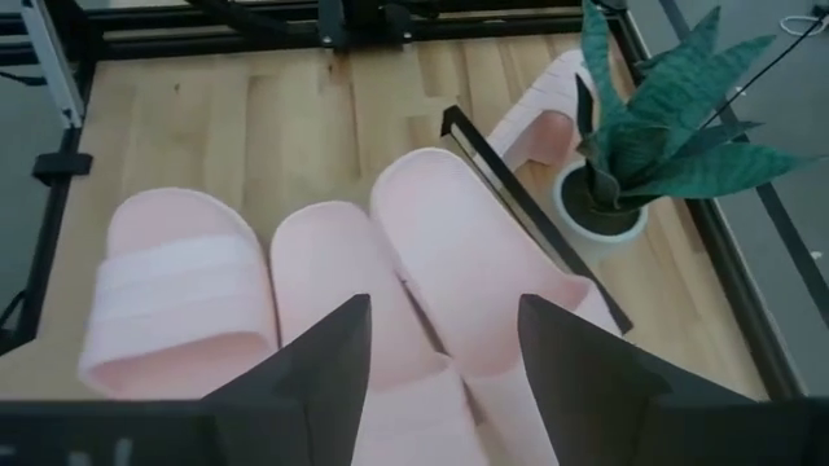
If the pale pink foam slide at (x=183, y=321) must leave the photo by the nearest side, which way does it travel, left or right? Left.
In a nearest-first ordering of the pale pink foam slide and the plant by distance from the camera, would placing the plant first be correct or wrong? Wrong.
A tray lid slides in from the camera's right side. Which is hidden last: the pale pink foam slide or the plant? The pale pink foam slide.
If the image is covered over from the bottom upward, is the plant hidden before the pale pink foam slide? No.
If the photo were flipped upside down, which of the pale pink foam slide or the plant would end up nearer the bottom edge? The plant.
